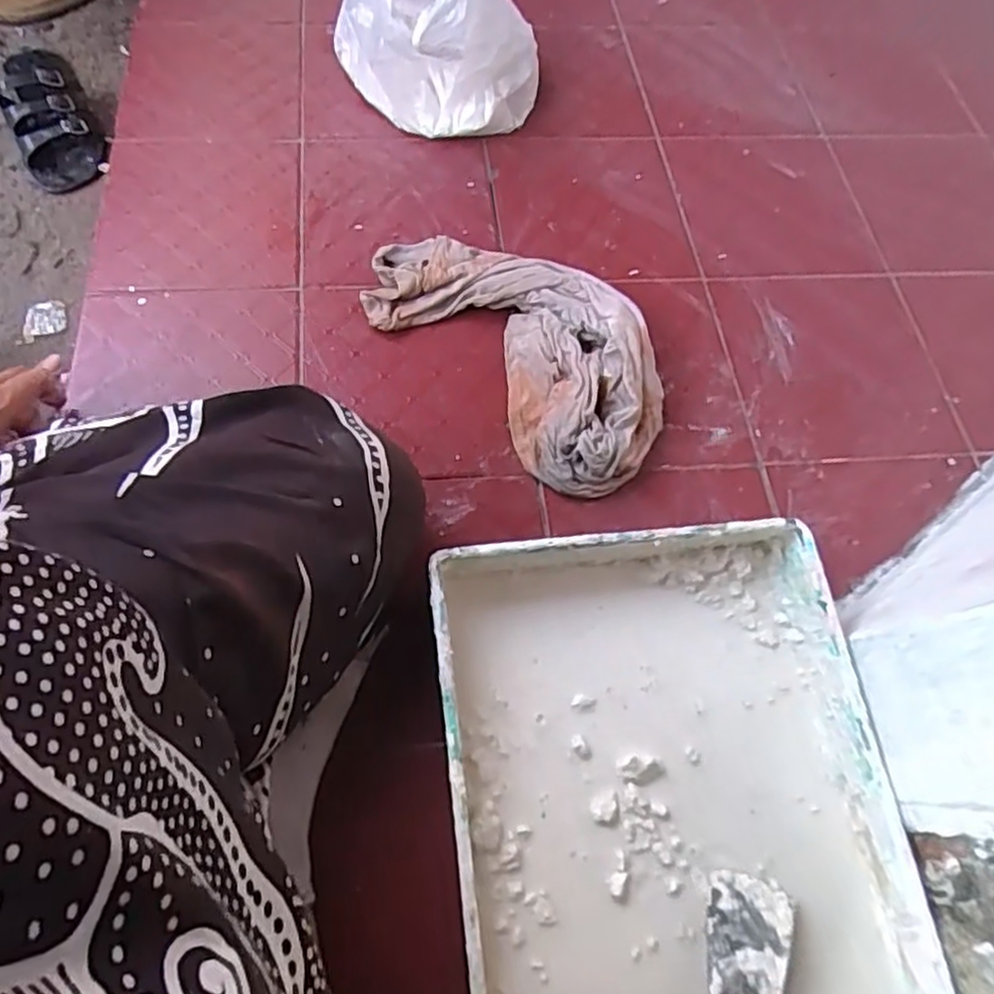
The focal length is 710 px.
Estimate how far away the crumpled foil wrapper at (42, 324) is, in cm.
69.5
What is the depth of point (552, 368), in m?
0.63
